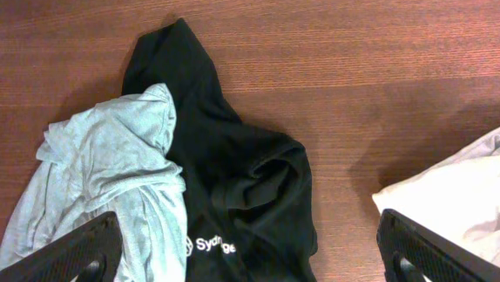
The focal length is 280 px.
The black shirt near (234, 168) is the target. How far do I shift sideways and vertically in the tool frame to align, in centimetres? left by 1.8 cm and down by 10.0 cm
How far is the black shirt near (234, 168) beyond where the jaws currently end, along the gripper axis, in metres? ~0.176 m
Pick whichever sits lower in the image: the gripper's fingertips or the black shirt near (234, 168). the gripper's fingertips
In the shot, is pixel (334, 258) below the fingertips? yes
